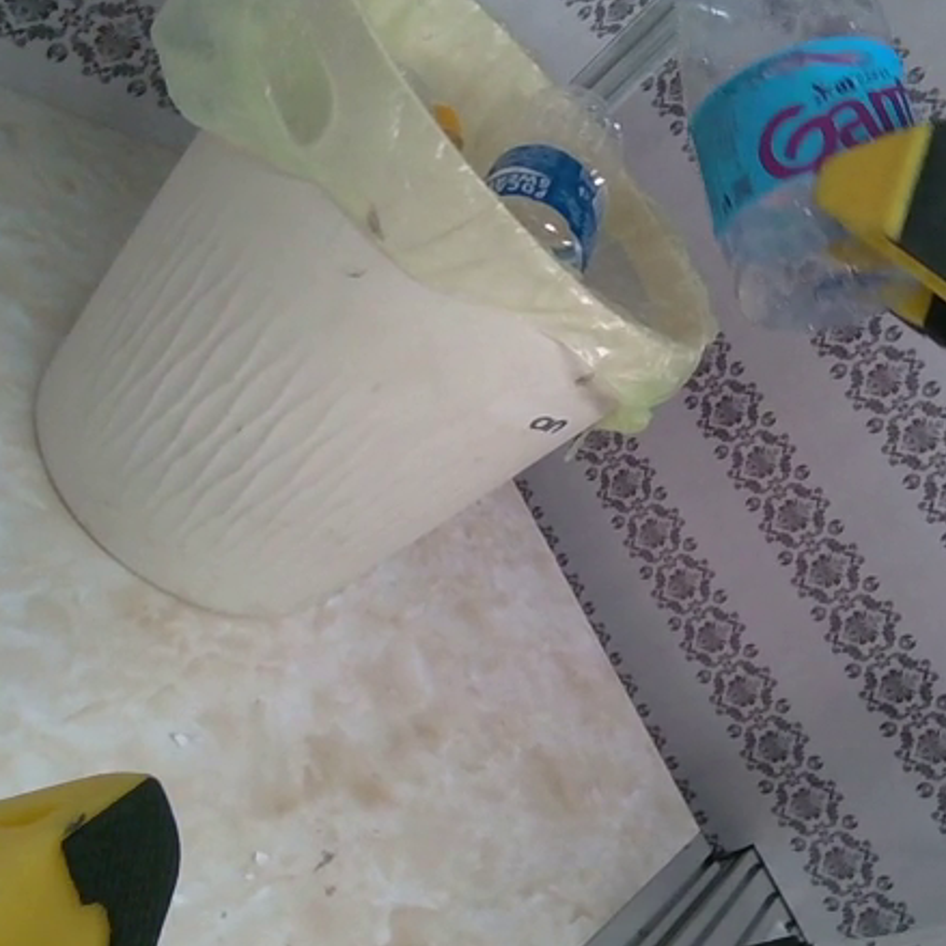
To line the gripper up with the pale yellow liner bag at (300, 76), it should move 11.3 centimeters left and 8.1 centimeters up.
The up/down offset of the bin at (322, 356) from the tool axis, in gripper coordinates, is 2.7 centimeters down.
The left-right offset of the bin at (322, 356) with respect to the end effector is 11.7 centimeters left.
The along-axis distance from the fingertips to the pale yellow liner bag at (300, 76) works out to 29.2 centimeters.
